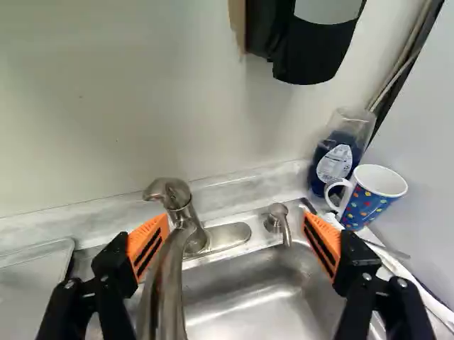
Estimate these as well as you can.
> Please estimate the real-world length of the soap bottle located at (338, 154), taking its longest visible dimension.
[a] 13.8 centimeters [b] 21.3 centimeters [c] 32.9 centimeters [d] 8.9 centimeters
b
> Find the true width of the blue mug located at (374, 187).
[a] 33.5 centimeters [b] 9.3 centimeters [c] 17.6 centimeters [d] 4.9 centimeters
b
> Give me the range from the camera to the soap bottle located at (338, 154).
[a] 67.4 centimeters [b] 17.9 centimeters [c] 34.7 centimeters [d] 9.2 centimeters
c
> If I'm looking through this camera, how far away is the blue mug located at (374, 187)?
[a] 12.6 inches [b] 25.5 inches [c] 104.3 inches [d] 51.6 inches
a
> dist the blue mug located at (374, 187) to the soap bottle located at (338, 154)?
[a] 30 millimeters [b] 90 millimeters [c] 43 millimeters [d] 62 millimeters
b
